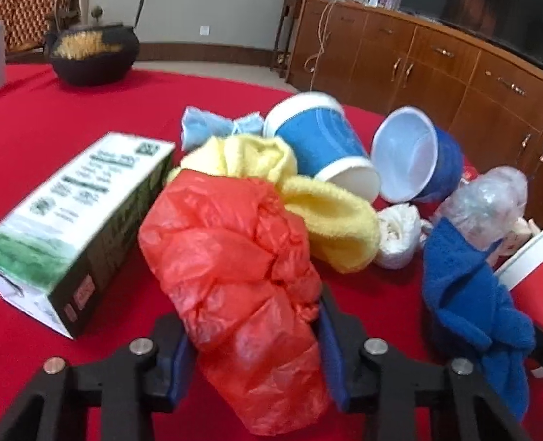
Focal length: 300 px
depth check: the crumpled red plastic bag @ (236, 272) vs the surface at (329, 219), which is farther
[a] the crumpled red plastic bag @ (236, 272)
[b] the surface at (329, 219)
b
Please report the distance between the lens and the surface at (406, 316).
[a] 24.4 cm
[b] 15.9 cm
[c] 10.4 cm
b
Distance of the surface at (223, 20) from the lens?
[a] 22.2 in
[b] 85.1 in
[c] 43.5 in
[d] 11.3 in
b
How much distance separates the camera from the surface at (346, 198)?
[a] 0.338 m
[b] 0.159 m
b
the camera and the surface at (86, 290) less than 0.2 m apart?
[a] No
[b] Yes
b
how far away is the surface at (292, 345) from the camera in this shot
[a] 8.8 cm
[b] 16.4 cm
a
